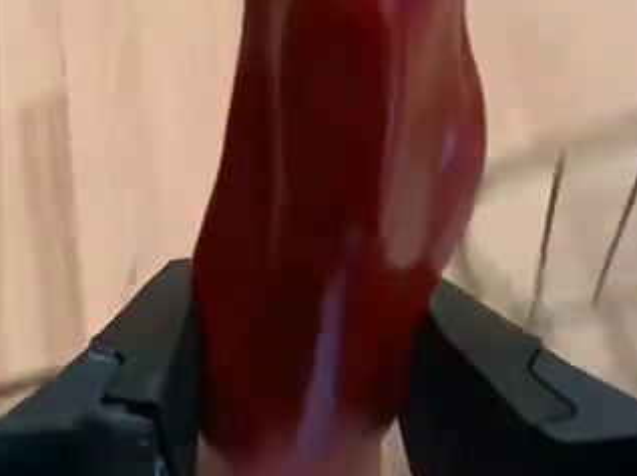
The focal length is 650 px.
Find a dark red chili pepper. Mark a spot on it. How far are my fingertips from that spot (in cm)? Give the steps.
Where the fingertips would meet: pixel (309, 288), depth ≈ 10.9 cm
Dark red chili pepper: pixel (354, 151), depth ≈ 6.8 cm
Forward = object depth - fingertip depth = 6.8 - 10.9 = -4.1 cm
Right of the fingertips ≈ 0.1 cm
Down from the fingertips ≈ -2.1 cm
Straight-line distance = sqrt(forward^2 + right^2 + down^2) = sqrt((-4.1)^2 + 0.1^2 + (-2.1)^2) = 4.6 cm
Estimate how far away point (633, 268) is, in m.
0.268
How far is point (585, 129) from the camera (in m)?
0.294
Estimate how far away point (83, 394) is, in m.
0.063
